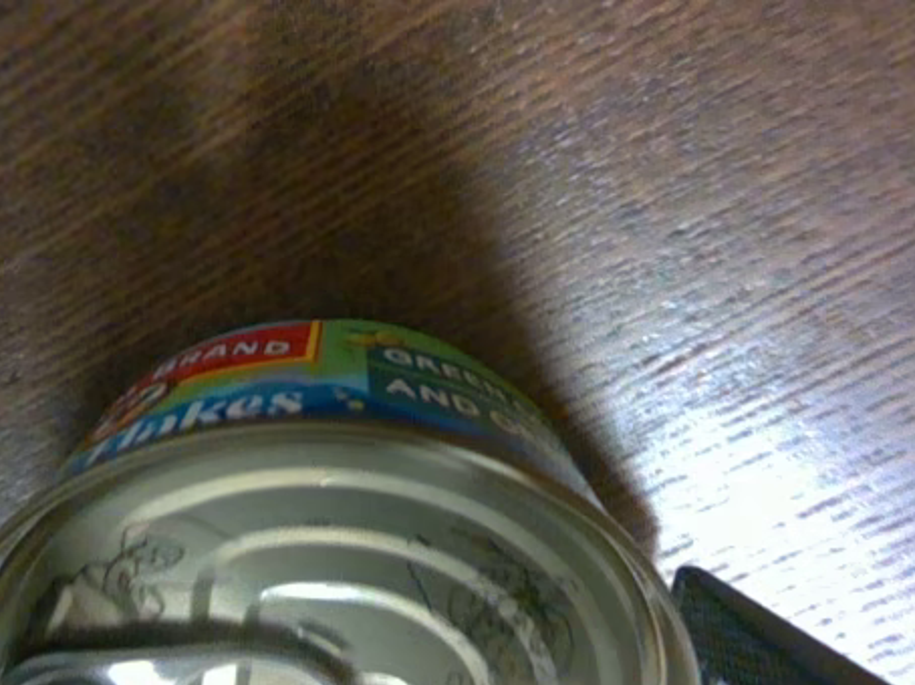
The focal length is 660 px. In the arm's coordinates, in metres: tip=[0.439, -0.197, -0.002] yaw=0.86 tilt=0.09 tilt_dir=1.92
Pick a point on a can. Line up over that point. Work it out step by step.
Can: pixel (319, 551)
Going straight down, the gripper lands at: (366, 577)
Error right in the image ~ -0.006 m
Error up in the image ~ 0.027 m
Image right, in the arm's axes = (cos(yaw), sin(yaw)) = (cos(0.86), sin(0.86)) = (0.652, 0.758)
Image up, in the arm's axes = (-sin(yaw), cos(yaw)) = (-0.758, 0.652)
Move = error right * image right + error up * image up = -0.006 * (0.652, 0.758) + 0.027 * (-0.758, 0.652) = (-0.024, 0.013) m
Goal = tip + move = (0.439, -0.197) + (-0.024, 0.013) = (0.415, -0.184) m
Length of the move = sqrt((-0.024)**2 + 0.013**2) = 0.027 m
Lined up to begin with (within 0.02 m)? 0.027 >= 0.02, so no
